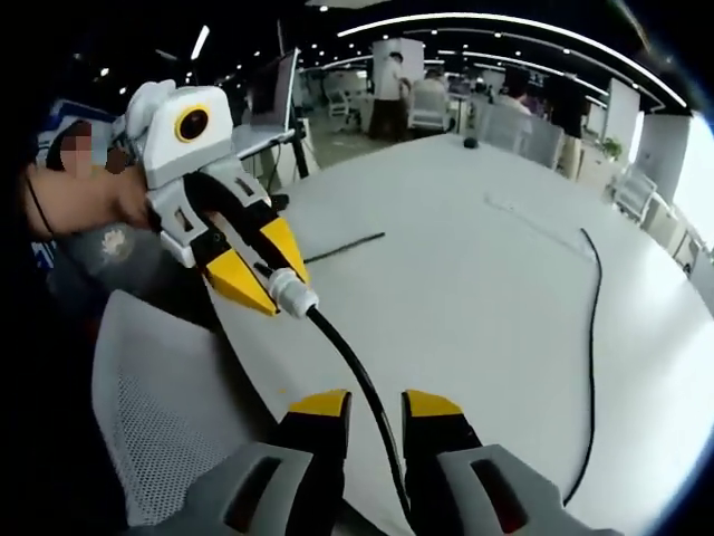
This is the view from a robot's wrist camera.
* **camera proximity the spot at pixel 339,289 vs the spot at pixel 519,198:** spot at pixel 339,289
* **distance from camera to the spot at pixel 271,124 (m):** 0.531
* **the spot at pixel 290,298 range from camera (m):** 0.118
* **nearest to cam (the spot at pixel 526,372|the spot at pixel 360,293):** spot at pixel 526,372
